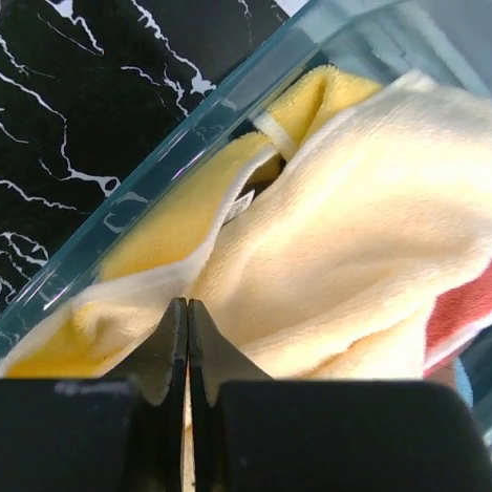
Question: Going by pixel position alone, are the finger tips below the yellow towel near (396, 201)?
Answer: yes

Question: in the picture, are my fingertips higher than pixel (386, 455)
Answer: yes

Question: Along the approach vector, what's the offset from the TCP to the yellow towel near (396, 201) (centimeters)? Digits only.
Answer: 4.2

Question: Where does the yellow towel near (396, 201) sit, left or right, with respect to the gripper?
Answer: right

